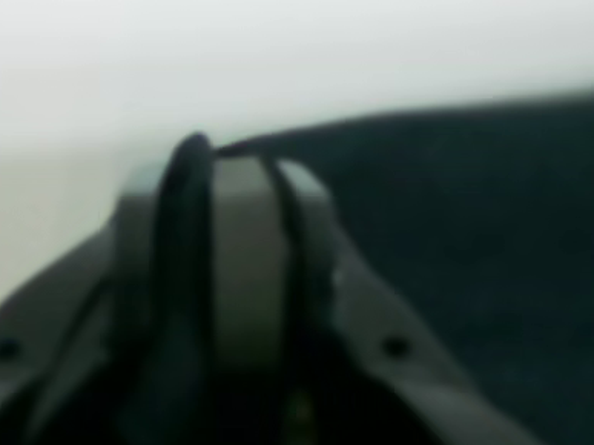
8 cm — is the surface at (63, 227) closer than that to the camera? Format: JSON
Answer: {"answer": false}
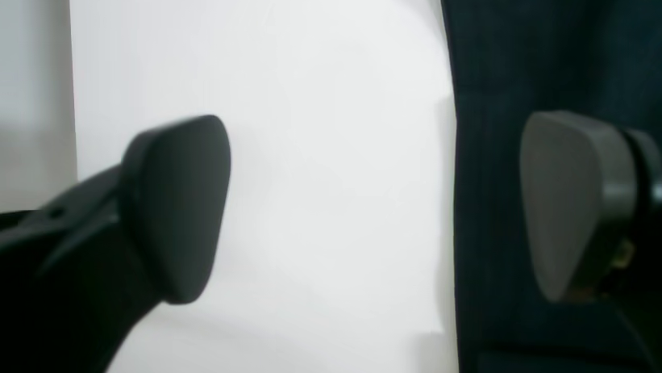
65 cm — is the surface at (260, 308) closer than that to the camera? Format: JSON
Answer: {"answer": true}
